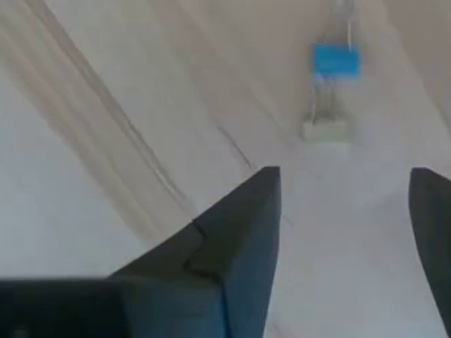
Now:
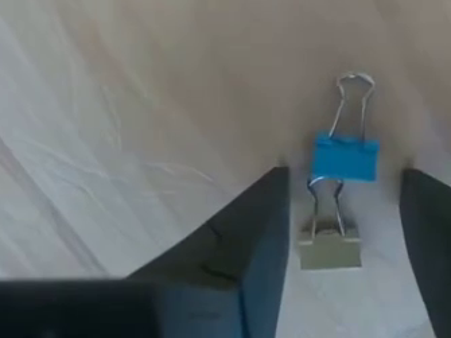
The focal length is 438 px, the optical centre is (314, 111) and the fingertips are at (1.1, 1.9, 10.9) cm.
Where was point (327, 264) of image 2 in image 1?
[322, 139]
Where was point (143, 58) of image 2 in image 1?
out of view
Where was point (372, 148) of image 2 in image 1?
[356, 54]
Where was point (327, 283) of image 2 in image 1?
[325, 154]
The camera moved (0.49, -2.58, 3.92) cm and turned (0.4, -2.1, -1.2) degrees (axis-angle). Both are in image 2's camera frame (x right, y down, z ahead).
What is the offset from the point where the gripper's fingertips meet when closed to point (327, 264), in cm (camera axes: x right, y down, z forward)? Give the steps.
Match in image 1: (322, 139)
Lens distortion: small
Corrected for the turn = (322, 139) rotated by (-0.4, 2.1, 1.2) degrees = (337, 142)
Shift in y = 142 - 264 = -122 px
Pixels from centre = 142 - 111 = 31 px
Depth = (focal length · move down - pixels from centre · move ahead) / shift = (438 · (-2.58) - 31 · 3.92) / (-122) = (-1130.04 - 121.52) / (-122) = -1251.56 / (-122) = 10.3 cm
Right of the camera = (x - centre x) · depth / focal length = (327 - 314) · 10.3 / 438 = 0.3 cm
Down from the camera = (y - centre y) · depth / focal length = (264 - 111) · 10.3 / 438 = 3.6 cm
From the fingertips = (right, down, depth) - fingertips = (0.3, 3.6, 10.3) - (1.1, 1.9, 10.9) = (-0.8, 1.7, -0.6) cm
Would closing now pinch that exact spot? maybe
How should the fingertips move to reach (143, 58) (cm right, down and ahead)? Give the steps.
Match in image 1: out of view, so can't triangulate
Depth by eye ≈ 9.2 cm
Right of the camera = (x - centre x) · depth / focal length = (143 - 314) · 9.2 / 438 = -3.6 cm
Down from the camera = (y - centre y) · depth / focal length = (58 - 111) · 9.2 / 438 = -1.1 cm
From the fingertips = (right, down, depth) - fingertips = (-3.6, -1.1, 9.2) - (1.1, 1.9, 10.9) = (-4.7, -3.0, -1.7) cm
Would closing now pinch that exact spot? no
